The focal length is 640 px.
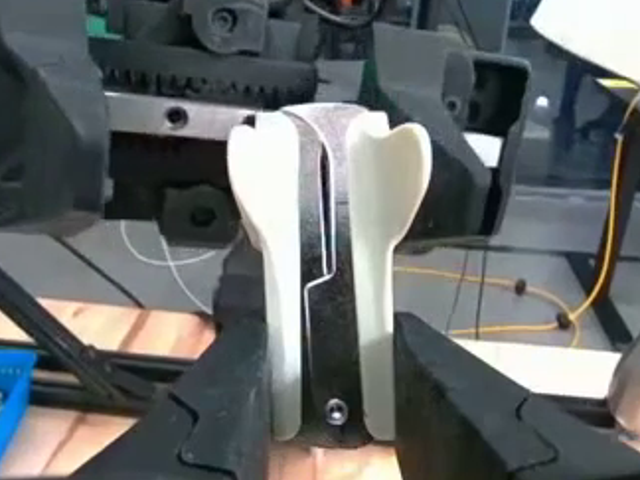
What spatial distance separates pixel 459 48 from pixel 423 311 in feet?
7.661

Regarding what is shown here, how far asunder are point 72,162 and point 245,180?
0.087ft

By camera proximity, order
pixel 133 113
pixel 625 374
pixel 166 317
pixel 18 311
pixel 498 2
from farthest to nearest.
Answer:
pixel 498 2, pixel 166 317, pixel 18 311, pixel 625 374, pixel 133 113

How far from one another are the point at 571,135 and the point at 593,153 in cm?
15.2

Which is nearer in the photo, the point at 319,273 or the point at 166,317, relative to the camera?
the point at 319,273

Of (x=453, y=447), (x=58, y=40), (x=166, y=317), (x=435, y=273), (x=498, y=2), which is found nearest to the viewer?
(x=453, y=447)

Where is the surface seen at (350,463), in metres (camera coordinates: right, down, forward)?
(0.026, 0.194, 0.562)

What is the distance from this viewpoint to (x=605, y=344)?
231.3cm

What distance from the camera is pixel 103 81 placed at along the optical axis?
0.162 meters

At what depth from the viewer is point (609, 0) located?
1.078ft

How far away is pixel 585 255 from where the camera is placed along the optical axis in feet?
9.778

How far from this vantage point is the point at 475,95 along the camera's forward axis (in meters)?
0.202

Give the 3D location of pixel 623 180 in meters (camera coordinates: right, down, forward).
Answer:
(1.088, -0.215, 2.369)

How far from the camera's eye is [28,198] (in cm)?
12.0

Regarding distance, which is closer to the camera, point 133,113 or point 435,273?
point 133,113

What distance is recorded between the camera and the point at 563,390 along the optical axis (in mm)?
668

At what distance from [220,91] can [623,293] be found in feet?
9.239

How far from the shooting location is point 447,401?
7.6 cm

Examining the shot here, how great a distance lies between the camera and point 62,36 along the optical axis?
0.430 feet

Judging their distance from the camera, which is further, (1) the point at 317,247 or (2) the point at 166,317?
(2) the point at 166,317

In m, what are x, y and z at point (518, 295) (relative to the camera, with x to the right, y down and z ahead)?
(0.790, 0.220, 2.620)

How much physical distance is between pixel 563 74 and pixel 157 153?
12.476 ft

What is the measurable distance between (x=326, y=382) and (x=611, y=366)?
69.8cm
